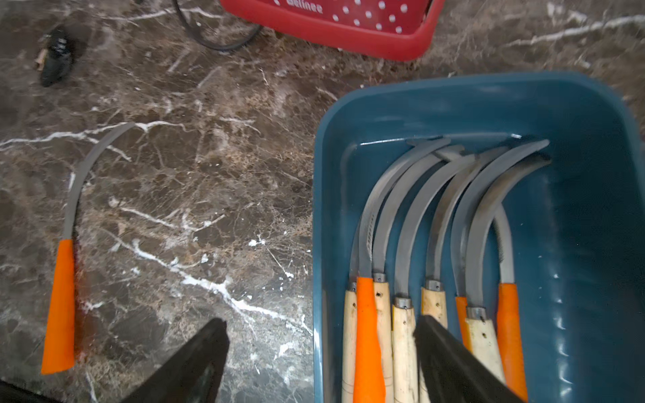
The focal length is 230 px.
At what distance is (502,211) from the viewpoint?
0.759 feet

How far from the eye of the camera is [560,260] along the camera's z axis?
221 mm

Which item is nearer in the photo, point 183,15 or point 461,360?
point 461,360

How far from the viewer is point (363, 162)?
26.1 cm

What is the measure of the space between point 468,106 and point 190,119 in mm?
327

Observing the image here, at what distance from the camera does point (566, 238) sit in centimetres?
21.7

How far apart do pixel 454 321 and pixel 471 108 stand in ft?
0.648

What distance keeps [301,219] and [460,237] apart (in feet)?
0.556

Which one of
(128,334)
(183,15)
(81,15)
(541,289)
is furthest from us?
(81,15)

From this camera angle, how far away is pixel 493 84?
19.0 cm

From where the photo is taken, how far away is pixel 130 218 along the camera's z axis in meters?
0.294

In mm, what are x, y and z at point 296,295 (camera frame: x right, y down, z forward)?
(-28, 100, 257)

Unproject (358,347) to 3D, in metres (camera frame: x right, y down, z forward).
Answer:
(0.035, 0.128, 0.211)

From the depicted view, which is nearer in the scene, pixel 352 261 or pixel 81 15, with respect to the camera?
pixel 352 261

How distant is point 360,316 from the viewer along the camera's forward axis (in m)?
0.216

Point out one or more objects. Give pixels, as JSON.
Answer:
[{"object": "teal storage box", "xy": [593, 209]}]

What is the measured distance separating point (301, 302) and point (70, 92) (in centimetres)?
43.8

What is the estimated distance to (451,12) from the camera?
278 millimetres
